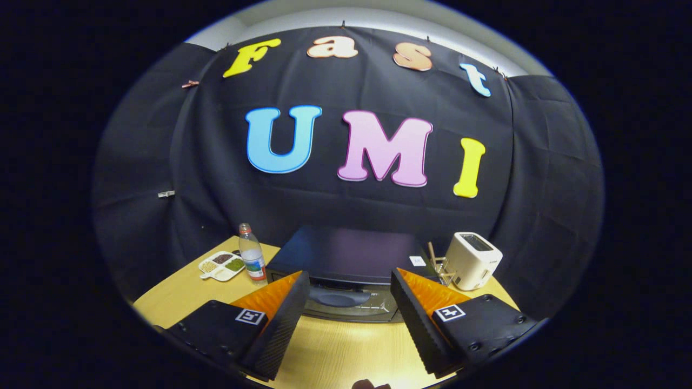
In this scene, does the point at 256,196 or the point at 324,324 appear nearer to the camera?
the point at 324,324

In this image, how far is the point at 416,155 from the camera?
2.163 ft

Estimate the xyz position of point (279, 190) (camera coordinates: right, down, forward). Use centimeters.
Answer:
(-30.6, -2.8, 70.4)

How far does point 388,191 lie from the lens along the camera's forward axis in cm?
69.9

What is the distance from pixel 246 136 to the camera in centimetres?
64.1

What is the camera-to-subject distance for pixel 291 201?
2.340 ft

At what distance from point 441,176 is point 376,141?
334 mm

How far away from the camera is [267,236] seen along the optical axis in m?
0.75

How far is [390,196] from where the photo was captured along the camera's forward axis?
2.309ft

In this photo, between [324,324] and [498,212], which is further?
[498,212]

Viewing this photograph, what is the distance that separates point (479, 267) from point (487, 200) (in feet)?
1.62

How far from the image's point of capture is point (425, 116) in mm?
623

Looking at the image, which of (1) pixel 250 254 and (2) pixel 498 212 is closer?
(1) pixel 250 254

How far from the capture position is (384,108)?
61.8 centimetres

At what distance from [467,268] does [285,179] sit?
0.80 metres

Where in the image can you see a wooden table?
(335, 351)

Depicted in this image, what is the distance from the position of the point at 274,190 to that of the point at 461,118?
0.94 m

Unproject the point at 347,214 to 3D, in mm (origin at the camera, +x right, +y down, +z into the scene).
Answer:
(-15, 86, 722)
